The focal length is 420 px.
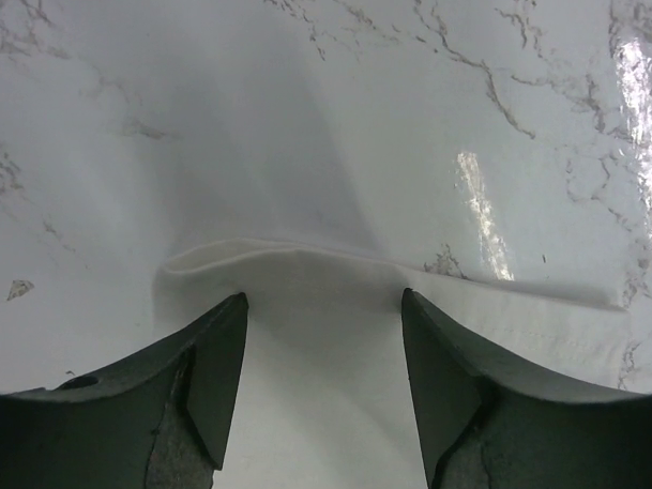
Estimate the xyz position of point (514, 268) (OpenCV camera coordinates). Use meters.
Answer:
(0.068, 0.009, 0.152)

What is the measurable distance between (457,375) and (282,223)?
0.257ft

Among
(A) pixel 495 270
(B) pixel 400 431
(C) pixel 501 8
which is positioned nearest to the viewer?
(C) pixel 501 8

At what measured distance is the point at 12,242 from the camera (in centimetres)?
14.4

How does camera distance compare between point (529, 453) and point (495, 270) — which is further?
point (495, 270)

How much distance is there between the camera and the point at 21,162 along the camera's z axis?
13.6 cm

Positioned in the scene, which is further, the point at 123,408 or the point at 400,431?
the point at 400,431

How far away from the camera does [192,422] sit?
92 mm

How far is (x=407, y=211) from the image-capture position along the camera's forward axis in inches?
5.67

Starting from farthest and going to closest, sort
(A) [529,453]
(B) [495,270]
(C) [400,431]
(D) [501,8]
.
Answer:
(C) [400,431] > (B) [495,270] > (D) [501,8] > (A) [529,453]

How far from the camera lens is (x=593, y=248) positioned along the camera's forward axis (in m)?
0.150

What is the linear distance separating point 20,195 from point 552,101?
0.177 meters

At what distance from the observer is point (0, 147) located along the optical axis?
0.439ft

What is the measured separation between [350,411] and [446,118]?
11.8cm

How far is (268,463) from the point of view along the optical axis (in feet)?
0.581

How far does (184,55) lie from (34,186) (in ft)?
0.219

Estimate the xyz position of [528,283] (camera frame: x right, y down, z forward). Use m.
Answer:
(0.075, 0.014, 0.154)

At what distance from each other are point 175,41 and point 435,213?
9.9 centimetres

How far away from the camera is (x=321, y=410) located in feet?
0.556

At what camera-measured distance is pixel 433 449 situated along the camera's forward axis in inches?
4.29

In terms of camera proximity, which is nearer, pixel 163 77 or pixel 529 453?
pixel 529 453

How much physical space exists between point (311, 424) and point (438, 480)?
77 millimetres

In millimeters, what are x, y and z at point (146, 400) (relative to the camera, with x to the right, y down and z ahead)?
(-30, 26, 70)
